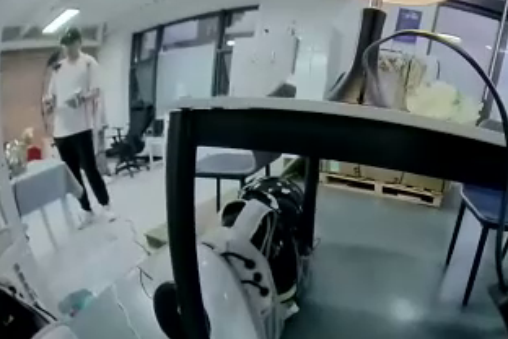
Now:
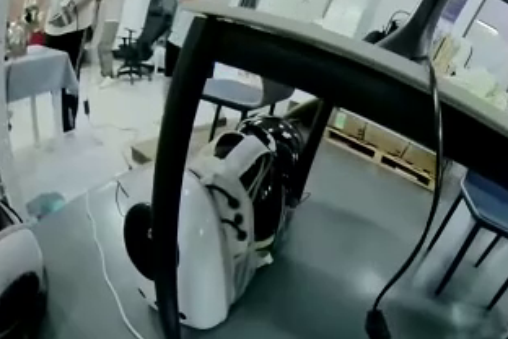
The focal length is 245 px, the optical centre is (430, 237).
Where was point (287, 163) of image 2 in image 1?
[292, 217]
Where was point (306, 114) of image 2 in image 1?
[300, 167]
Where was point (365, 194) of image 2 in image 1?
[374, 227]
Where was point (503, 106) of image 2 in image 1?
[475, 110]
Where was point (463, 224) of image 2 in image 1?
[473, 230]
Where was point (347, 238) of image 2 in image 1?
[366, 272]
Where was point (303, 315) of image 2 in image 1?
out of view
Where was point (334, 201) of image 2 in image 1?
[346, 240]
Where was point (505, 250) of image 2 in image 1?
out of view
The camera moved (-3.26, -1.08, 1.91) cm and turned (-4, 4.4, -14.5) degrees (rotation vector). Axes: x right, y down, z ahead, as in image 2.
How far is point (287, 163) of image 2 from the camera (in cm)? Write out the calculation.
Match in image 1: (292, 217)
Lens distortion: too large to triangulate
Depth ≈ 79.7 cm
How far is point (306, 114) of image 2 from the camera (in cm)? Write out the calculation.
Match in image 1: (300, 167)
Lens distortion: too large to triangulate
Depth ≈ 198.9 cm
